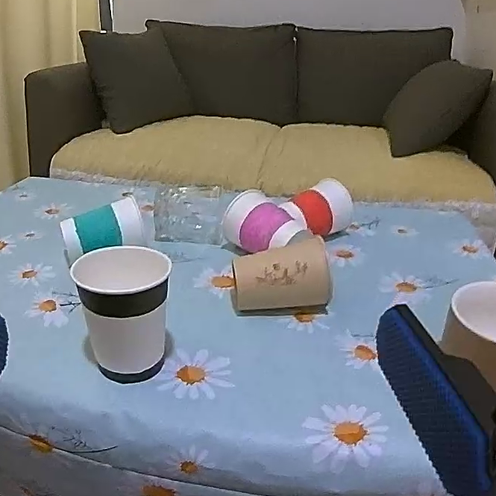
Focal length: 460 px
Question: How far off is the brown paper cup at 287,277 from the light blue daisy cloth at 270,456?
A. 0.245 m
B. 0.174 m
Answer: B

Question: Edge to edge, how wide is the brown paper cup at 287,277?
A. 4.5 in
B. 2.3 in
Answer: B

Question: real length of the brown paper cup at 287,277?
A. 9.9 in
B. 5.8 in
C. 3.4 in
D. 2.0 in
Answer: C

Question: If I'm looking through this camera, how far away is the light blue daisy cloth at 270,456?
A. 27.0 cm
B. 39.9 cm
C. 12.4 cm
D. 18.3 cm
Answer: A

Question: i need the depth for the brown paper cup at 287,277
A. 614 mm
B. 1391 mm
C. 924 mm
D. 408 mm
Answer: D

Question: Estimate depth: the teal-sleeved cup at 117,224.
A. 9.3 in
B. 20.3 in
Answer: B

